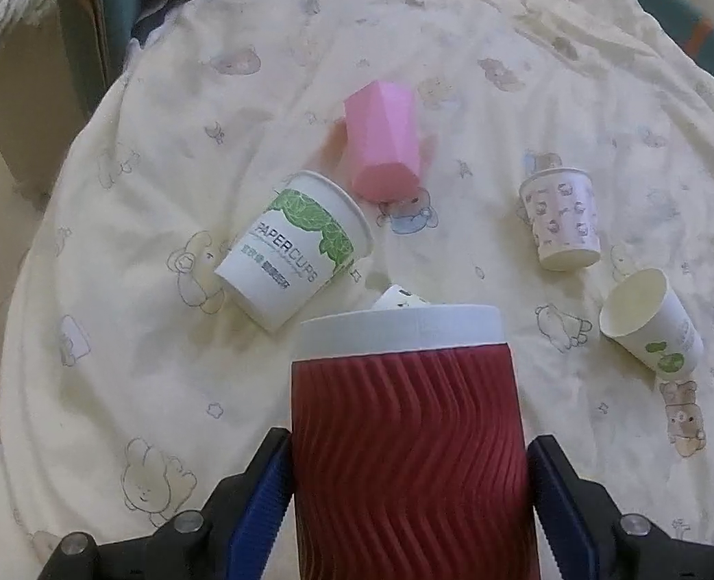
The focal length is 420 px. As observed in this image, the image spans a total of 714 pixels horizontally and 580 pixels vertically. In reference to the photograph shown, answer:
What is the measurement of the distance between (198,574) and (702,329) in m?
0.460

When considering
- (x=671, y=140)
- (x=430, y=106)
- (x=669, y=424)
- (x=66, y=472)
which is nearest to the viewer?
(x=66, y=472)

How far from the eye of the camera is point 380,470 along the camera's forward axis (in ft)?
0.274

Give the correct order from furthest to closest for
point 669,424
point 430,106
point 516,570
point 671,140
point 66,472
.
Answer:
point 671,140 → point 430,106 → point 669,424 → point 66,472 → point 516,570

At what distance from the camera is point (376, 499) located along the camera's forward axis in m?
0.082

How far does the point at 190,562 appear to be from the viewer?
0.207ft

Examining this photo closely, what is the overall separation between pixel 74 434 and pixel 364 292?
0.210 metres

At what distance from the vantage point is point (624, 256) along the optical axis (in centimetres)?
35.6

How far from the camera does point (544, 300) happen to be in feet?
1.037

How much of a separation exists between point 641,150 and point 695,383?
12.95 inches

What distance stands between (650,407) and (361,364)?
31.3cm

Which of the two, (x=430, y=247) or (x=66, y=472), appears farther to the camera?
(x=430, y=247)

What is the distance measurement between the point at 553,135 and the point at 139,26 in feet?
1.774

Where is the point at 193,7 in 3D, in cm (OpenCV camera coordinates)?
(-22.0, -36.5, 42.4)

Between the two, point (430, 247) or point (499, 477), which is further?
point (430, 247)

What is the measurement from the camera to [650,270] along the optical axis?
286mm

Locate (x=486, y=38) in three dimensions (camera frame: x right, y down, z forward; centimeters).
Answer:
(18.0, -38.9, 54.0)

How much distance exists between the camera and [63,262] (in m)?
0.215

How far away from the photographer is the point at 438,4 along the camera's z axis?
61.1 centimetres

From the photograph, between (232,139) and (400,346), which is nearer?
(400,346)

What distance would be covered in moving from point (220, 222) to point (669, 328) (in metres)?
0.346

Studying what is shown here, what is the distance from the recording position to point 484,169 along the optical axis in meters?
0.380

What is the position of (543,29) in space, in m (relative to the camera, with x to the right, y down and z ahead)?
(0.340, -0.525, 0.653)
